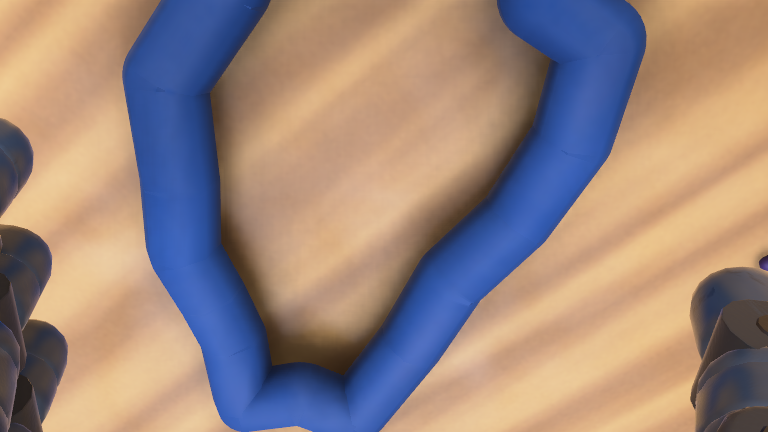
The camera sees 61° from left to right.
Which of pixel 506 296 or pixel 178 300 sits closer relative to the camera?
pixel 178 300

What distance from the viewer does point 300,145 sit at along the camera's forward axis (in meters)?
0.193

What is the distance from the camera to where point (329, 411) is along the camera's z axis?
0.210m

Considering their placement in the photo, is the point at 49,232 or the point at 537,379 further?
the point at 537,379

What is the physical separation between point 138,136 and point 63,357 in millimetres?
58

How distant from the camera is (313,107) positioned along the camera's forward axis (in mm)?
188

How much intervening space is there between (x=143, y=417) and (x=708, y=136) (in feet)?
0.711

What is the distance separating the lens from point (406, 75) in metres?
0.184

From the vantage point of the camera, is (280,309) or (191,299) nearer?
(191,299)

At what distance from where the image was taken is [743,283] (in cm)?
12.8

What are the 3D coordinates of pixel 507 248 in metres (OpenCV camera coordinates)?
(0.035, 0.009, 0.184)

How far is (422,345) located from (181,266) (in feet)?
0.248

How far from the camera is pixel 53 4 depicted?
174 mm

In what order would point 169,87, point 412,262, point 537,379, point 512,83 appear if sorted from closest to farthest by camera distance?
point 169,87, point 512,83, point 412,262, point 537,379

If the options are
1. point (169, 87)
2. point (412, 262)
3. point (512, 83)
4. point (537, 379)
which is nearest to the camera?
point (169, 87)

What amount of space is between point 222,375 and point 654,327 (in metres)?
0.148

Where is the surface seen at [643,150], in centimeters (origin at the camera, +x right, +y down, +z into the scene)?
(7.8, -2.0, 19.5)

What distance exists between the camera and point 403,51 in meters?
0.181

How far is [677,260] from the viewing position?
0.700 ft

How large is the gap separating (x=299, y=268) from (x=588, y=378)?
113 millimetres

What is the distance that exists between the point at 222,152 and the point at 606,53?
0.363 feet

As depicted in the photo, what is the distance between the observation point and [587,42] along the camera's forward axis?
6.08 inches

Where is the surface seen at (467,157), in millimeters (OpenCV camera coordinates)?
(25, -18, 196)
